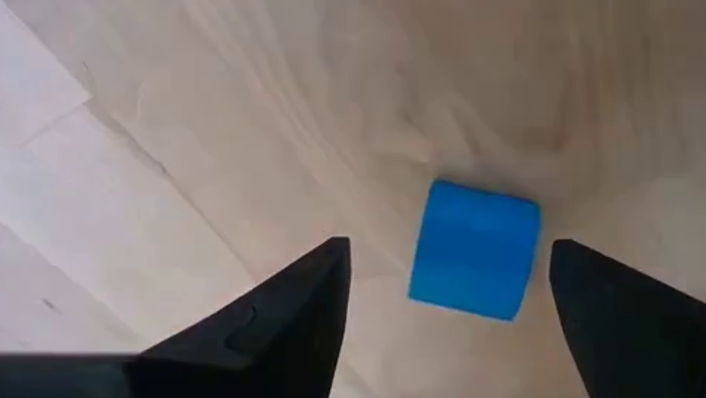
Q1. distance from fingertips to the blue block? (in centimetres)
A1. 0.9 centimetres

